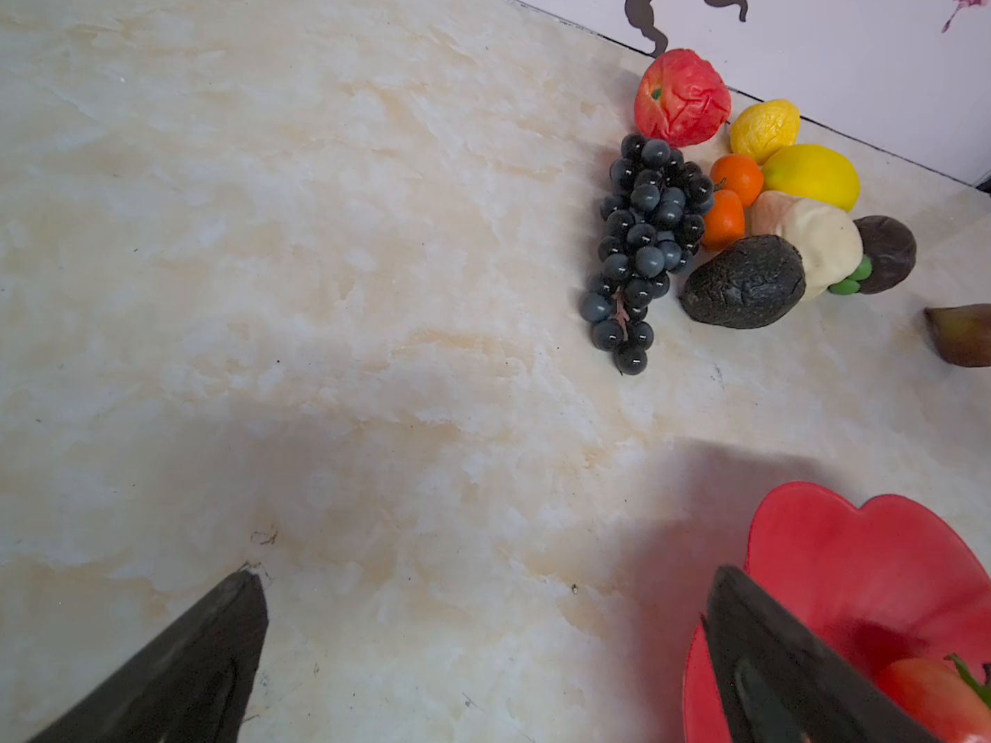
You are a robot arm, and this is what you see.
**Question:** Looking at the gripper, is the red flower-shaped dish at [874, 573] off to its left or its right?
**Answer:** My answer: right.

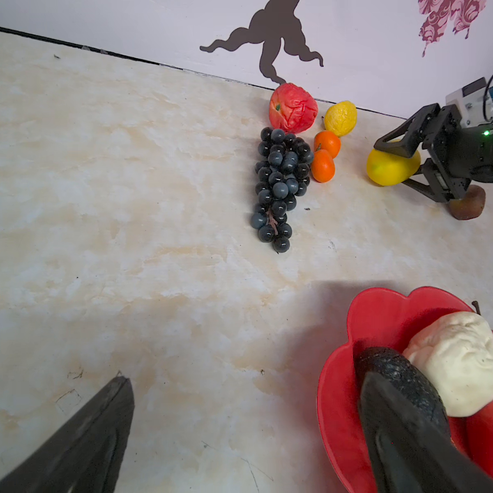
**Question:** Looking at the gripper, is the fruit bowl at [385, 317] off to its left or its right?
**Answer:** My answer: right.

